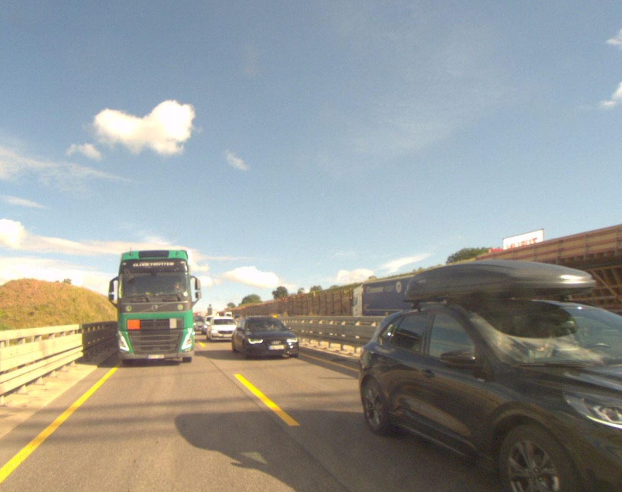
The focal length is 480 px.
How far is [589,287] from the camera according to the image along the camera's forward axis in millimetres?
33516

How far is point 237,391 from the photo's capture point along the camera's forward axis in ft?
32.9

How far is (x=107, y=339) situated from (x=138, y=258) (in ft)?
23.2

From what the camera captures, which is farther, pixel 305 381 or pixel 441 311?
pixel 305 381

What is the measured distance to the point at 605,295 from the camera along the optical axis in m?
32.8

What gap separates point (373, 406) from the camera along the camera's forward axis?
6149mm

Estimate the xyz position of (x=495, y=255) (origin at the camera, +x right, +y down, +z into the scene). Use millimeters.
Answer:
(11880, 906, 38101)

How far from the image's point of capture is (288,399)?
30.8ft

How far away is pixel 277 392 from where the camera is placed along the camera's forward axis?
1017cm

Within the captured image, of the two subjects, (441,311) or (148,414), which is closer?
(441,311)

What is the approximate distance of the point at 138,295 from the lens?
15.0 meters

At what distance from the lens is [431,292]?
611 centimetres

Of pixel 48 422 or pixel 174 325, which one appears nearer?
pixel 48 422

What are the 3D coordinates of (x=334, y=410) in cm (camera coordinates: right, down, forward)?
(35, 280, 839)

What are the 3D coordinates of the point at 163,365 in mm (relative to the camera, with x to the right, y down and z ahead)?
(-4998, 3941, 15412)

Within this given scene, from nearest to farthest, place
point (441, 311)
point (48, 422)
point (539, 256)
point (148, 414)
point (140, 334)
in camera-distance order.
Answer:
point (441, 311), point (48, 422), point (148, 414), point (140, 334), point (539, 256)

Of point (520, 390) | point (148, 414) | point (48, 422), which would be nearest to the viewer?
point (520, 390)

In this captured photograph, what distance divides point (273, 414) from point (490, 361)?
3404 mm

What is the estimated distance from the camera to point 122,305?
13.8 meters

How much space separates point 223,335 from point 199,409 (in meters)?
19.5

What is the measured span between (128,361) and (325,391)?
669 centimetres

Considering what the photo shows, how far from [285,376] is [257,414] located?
184 inches

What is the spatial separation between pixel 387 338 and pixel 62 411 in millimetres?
5728
